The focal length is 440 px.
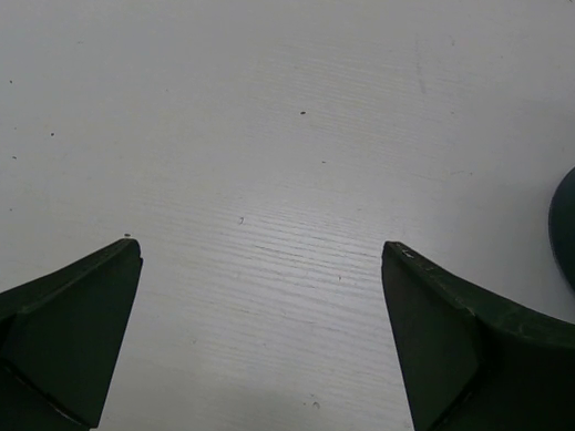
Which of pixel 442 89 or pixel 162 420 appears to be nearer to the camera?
pixel 162 420

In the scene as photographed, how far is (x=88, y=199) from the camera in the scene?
292 mm

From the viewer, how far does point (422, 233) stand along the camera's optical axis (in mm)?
305

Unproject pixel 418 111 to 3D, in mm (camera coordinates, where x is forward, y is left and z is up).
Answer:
(344, -103, 82)

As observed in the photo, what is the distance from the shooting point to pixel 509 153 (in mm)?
336

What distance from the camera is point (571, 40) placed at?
1.273ft

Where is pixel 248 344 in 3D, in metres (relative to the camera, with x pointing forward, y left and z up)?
(0.268, 0.024, -0.078)

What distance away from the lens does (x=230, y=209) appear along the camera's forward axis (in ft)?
0.980

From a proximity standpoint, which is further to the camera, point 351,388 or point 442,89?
point 442,89

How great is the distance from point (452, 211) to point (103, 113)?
0.266 metres

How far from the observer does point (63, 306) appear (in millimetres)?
97

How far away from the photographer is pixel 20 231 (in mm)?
280

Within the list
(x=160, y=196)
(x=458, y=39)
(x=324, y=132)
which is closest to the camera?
(x=160, y=196)

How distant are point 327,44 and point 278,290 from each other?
211 mm

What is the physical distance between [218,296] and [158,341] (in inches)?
1.76

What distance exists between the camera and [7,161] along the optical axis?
29.7 cm

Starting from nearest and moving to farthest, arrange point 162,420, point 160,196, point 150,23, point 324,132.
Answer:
point 162,420 → point 160,196 → point 324,132 → point 150,23

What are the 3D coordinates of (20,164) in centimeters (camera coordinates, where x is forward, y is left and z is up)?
(29.7, 18.8, 3.6)

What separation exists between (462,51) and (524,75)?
55 millimetres

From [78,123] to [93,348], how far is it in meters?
0.247

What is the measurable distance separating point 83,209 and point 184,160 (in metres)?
0.076

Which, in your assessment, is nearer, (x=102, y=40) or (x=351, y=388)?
(x=351, y=388)

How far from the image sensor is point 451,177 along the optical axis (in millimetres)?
324
